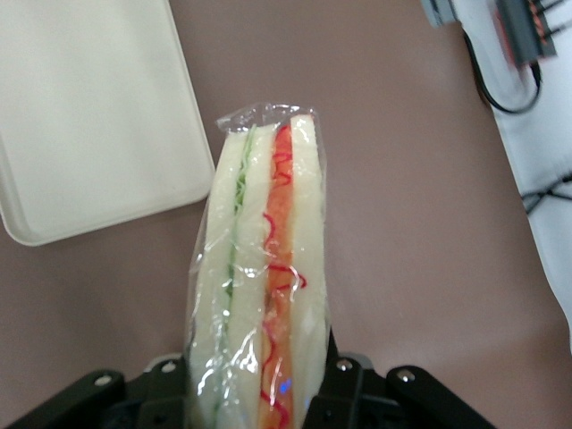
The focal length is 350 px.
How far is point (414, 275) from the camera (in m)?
0.455
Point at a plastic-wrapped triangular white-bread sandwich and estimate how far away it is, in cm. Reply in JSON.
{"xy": [261, 328], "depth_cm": 12.0}
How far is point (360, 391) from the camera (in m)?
0.095
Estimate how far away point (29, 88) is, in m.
0.428
